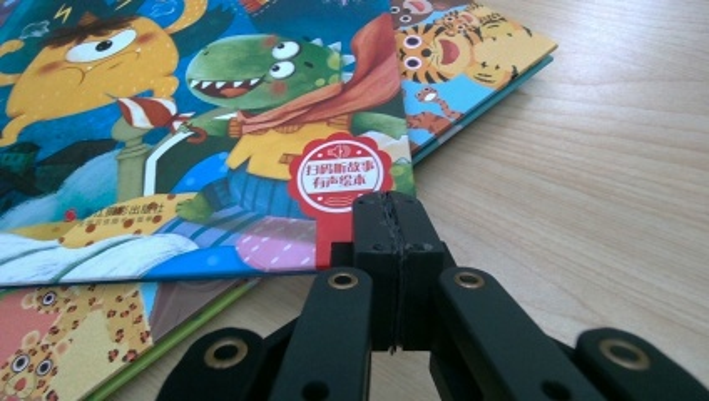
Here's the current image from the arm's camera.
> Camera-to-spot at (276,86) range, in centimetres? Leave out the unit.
15.5
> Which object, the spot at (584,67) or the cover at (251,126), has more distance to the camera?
spot at (584,67)
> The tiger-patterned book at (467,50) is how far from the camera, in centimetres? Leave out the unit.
16.7
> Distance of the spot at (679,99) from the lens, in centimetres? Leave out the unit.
16.5
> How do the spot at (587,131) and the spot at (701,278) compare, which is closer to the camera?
spot at (701,278)
